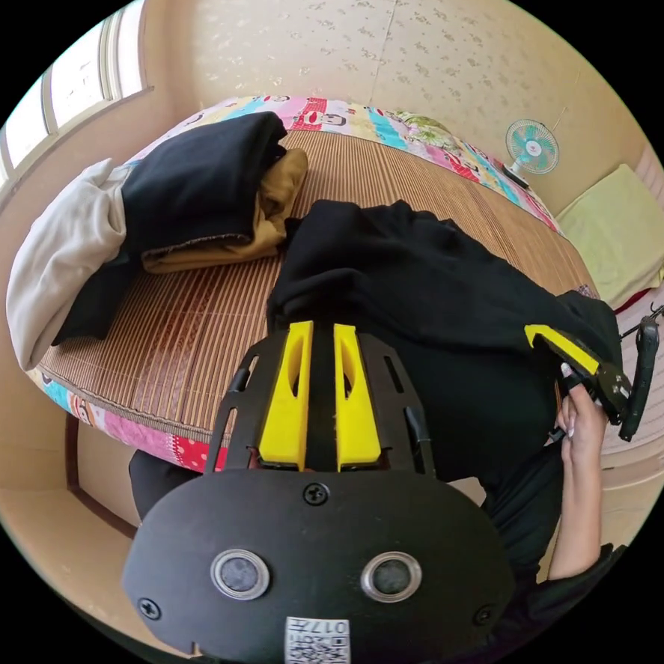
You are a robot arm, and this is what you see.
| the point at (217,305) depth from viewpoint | 0.245 m. |
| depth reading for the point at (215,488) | 0.044 m. |
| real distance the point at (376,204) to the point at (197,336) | 0.389 m. |
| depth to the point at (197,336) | 0.224 m. |
